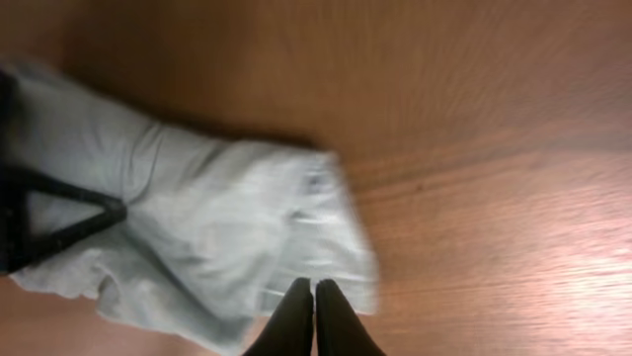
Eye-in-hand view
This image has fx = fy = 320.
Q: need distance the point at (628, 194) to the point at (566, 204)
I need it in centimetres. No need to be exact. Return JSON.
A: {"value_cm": 3}
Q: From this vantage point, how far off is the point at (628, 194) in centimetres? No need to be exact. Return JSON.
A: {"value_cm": 18}
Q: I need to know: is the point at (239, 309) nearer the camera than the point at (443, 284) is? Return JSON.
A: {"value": false}
